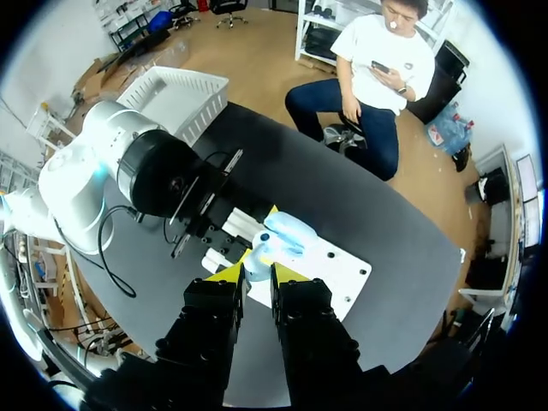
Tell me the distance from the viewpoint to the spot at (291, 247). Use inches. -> 6.0 in
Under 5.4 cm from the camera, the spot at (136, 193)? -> No
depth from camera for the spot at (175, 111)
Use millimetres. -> 415 mm
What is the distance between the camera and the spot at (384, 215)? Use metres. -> 0.330 m
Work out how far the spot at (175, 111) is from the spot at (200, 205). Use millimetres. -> 394 mm
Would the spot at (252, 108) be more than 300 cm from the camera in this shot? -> No
